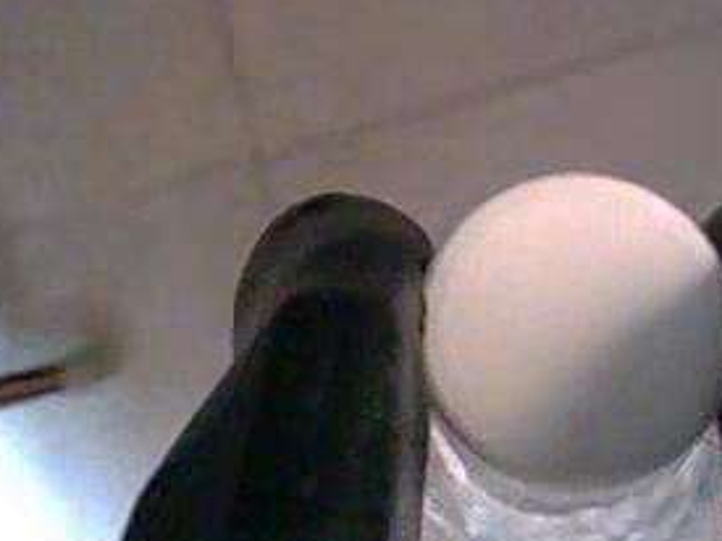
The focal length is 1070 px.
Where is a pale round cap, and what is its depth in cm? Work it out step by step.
Pixel: (576, 295)
Edge pixels: (577, 174), (577, 489)
Apparent span = 489 − 174 = 315 px
Real span ≈ 2.6 cm
Distance from the camera = focal length × real span / apparent span = 1070 × 2.6 / 315 = 8.8 cm
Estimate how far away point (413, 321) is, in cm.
7.9
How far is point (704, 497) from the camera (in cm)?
10.2
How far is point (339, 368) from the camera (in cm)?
6.9
